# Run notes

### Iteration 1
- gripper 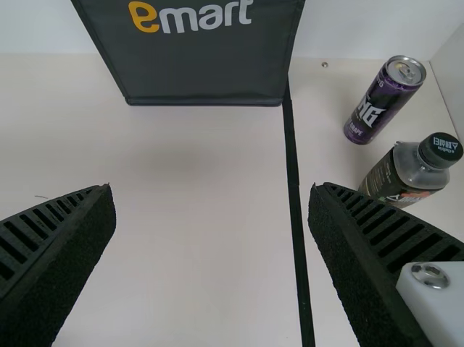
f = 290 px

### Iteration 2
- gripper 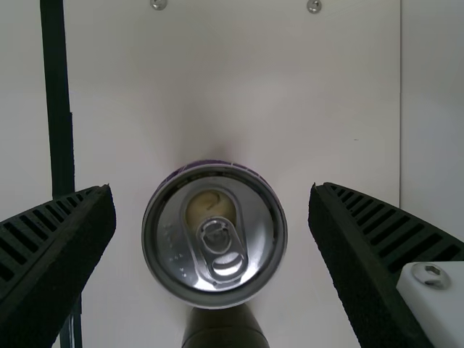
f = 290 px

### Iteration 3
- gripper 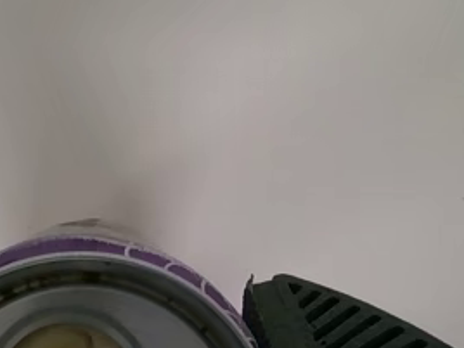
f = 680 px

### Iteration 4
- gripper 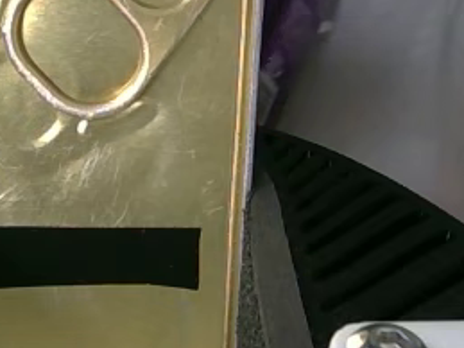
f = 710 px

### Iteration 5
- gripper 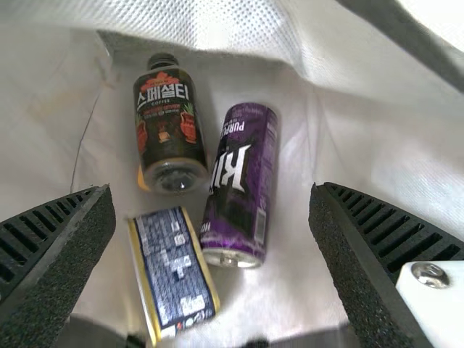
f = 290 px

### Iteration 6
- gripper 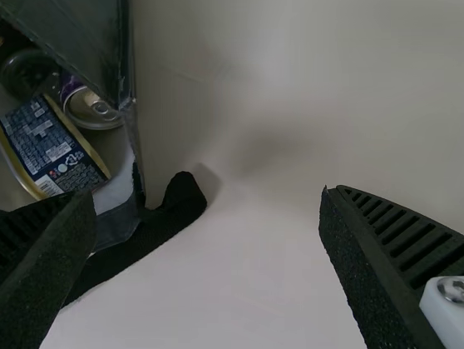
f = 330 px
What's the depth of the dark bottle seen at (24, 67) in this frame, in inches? 11.1 in
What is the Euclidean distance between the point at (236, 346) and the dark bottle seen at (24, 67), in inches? 11.1 in
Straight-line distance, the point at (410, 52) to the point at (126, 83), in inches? 6.6 in
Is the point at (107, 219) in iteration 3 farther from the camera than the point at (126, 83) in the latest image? Yes
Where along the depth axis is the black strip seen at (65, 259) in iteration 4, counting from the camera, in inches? 3.9 in
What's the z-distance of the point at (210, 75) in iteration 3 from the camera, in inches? 10.8 in
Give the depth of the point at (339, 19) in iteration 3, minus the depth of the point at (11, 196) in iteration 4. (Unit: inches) 7.5 in
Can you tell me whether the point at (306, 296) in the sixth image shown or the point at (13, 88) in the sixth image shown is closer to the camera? The point at (306, 296) in the sixth image shown
